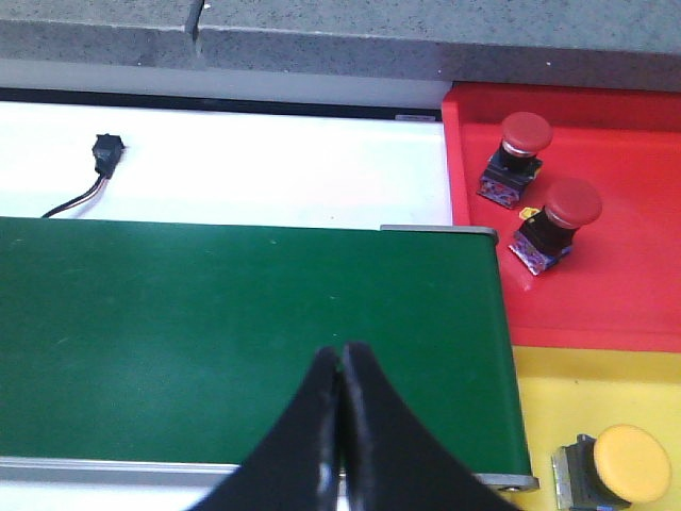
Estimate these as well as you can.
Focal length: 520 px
- the yellow tray near (576, 391) ahead of fingertips along the approach axis: 20.7 centimeters
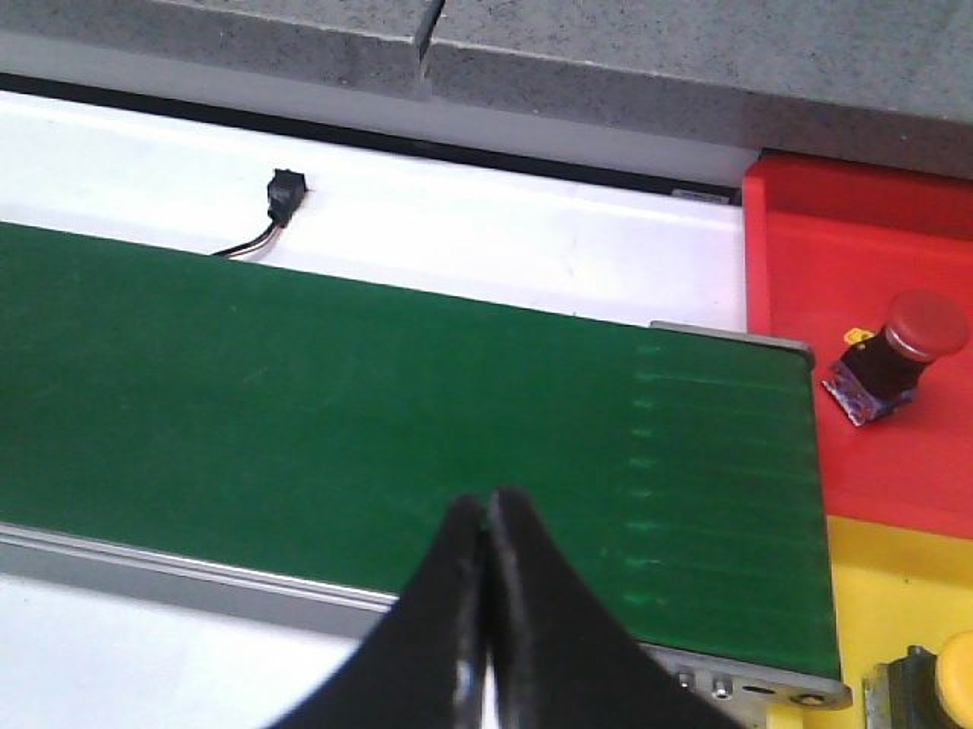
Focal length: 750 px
- the red button near (928, 327) ahead of fingertips along the approach axis: 24.5 centimeters
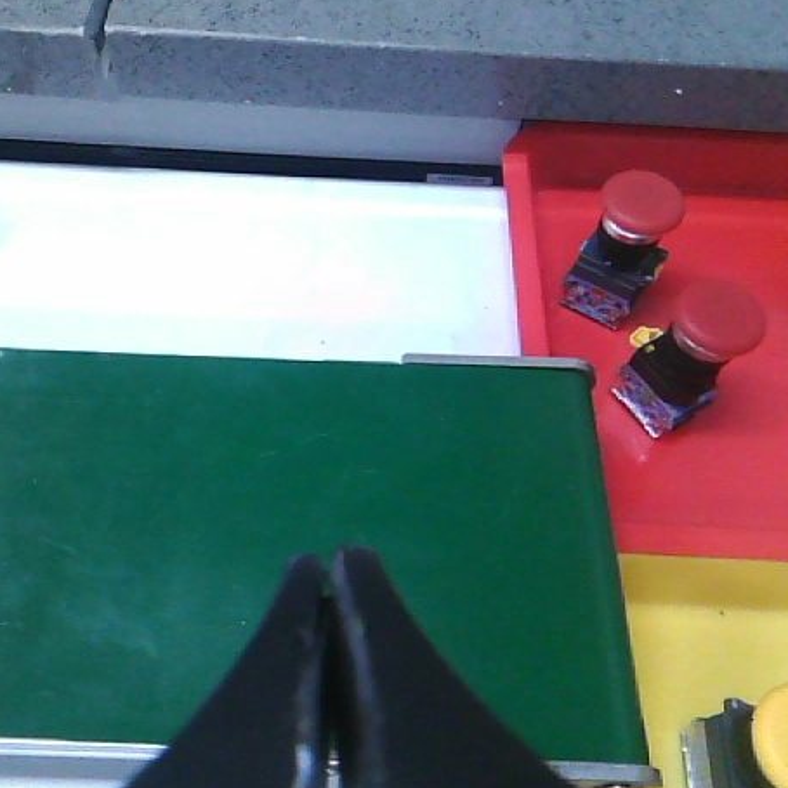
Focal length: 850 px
- the red tray near (774, 474) ahead of fingertips along the approach axis: 26.1 centimeters
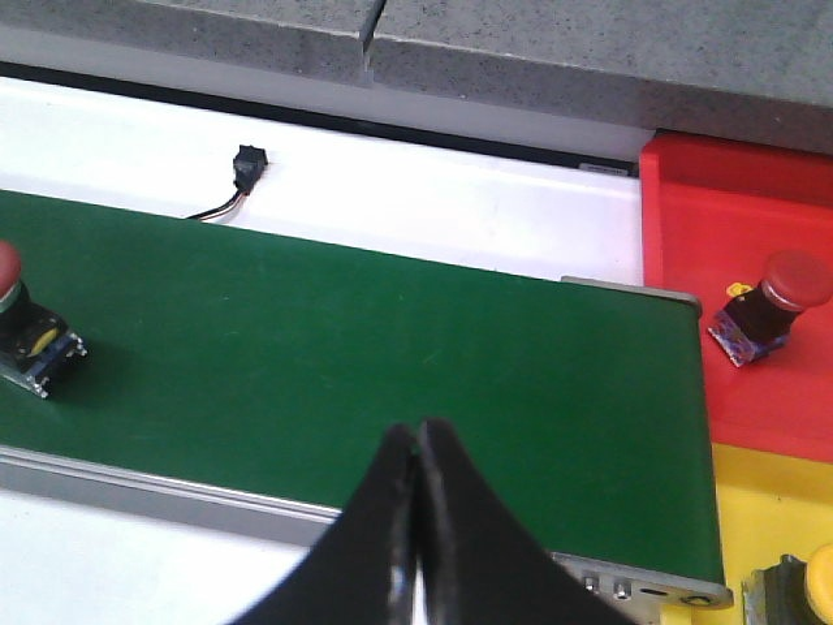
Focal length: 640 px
- the yellow button near (820, 565) ahead of fingertips along the approach axis: 11.8 centimeters
